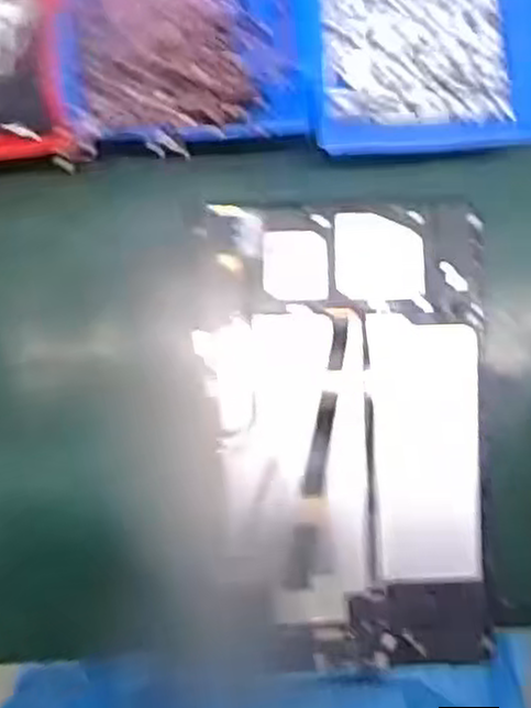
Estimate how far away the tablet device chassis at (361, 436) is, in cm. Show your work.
Endpoints: (337, 204), (349, 672)
Physical size ≈ 24.9 cm
Size in the image = √((349 − 337)² + (672 − 204)²) = 468 px
Focal length ≈ 830 px
Distance from the camera = focal length × physical size ÷ size in the image = 830 × 24.9 ÷ 468 = 44.2 cm
